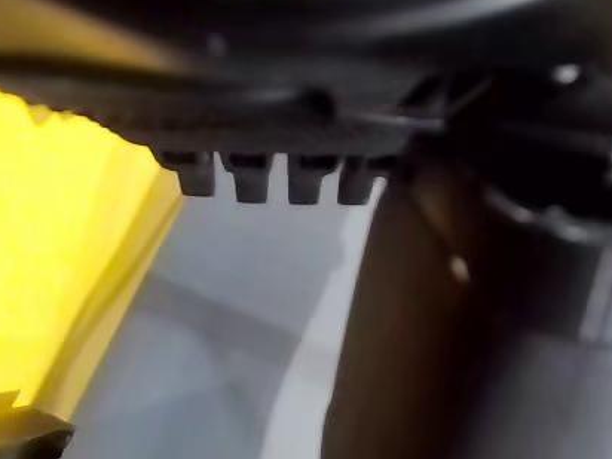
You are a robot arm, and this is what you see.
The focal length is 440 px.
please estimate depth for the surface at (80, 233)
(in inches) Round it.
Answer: 12in.
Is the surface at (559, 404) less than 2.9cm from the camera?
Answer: No.
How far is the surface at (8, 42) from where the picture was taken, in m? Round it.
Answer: 0.05m.
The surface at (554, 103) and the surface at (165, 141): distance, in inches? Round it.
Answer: 2in.
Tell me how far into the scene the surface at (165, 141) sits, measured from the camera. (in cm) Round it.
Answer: 7cm.
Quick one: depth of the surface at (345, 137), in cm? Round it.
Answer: 6cm.
